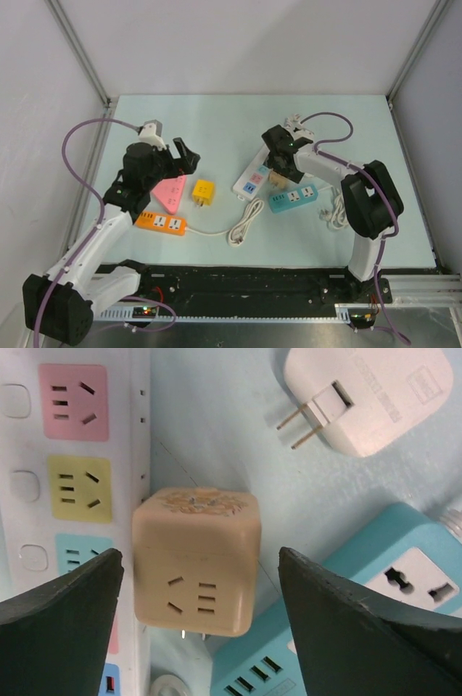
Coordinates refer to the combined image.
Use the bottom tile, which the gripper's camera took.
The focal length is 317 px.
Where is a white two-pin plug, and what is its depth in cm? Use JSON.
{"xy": [368, 390], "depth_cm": 14.4}
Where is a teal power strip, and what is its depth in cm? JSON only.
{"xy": [401, 578], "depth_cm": 15.6}
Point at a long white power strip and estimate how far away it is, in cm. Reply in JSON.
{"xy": [74, 453], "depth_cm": 15.7}
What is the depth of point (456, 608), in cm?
15.4
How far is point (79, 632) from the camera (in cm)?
9.8
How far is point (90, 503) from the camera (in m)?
0.164
